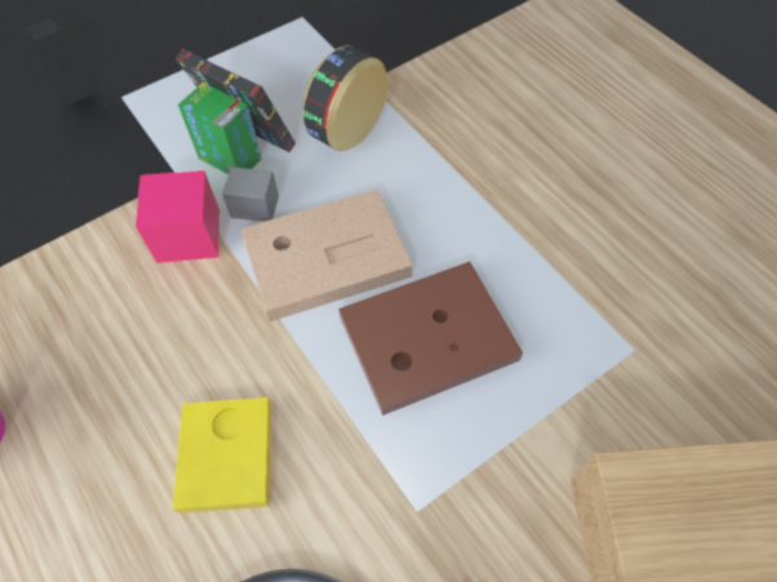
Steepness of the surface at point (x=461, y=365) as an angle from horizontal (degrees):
0
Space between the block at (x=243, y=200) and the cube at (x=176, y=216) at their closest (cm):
1.0
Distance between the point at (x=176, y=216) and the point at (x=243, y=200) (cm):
6.0
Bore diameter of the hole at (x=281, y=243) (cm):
1.5
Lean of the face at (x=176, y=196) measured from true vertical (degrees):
90
